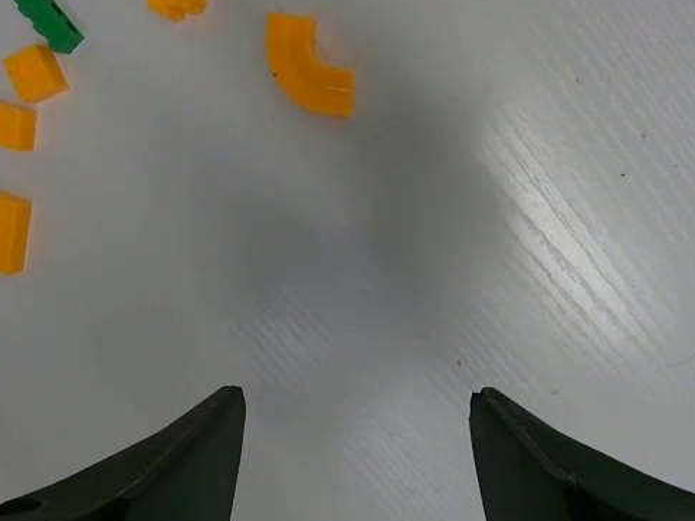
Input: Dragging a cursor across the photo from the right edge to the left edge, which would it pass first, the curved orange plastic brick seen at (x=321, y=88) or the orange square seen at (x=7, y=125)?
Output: the curved orange plastic brick
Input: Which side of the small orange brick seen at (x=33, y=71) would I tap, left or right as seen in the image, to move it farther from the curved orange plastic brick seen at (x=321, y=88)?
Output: right
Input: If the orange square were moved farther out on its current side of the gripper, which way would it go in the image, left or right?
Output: left
